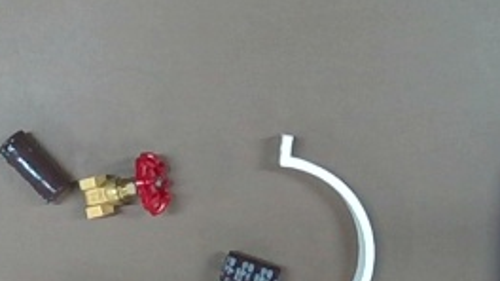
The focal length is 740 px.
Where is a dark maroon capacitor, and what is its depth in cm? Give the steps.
Location: (21, 150)
Edge pixels: (10, 137), (62, 192)
Apparent size = √((62 − 10)² + (192 − 137)²) = 76 px
Physical size ≈ 6.3 cm
Distance = focal length × physical size ÷ apparent size = 740 × 6.3 ÷ 76 = 61.3 cm
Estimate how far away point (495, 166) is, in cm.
61.4
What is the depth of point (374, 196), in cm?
62.4
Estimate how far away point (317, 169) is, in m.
0.602
